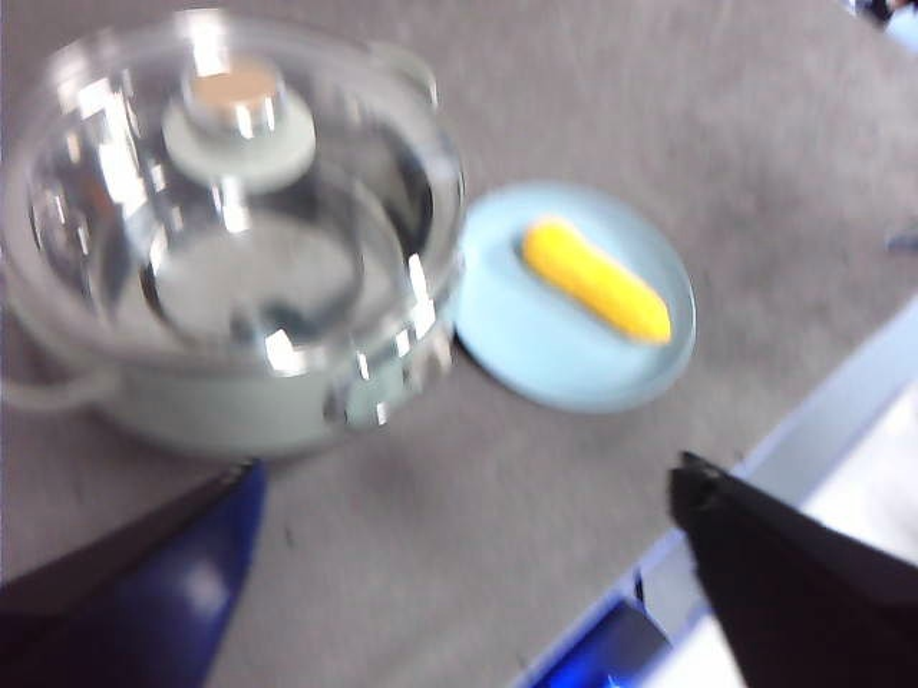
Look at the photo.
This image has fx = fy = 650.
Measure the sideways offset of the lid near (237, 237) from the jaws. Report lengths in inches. Left by 6.3 inches
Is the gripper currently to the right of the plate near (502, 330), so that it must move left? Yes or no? No
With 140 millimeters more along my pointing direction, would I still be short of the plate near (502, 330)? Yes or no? Yes
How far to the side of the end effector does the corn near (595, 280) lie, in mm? Right by 93 millimeters
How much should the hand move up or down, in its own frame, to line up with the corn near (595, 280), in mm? Down by 52 millimeters
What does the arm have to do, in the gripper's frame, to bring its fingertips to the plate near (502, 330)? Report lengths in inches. Right by 1.0 inches, down by 3.4 inches, forward by 13.3 inches
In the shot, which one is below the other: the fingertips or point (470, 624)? Point (470, 624)
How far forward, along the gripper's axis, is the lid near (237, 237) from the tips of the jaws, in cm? 32.9 centimeters
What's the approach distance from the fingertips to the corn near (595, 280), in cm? 35.3 centimeters
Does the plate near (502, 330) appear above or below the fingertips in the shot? Above
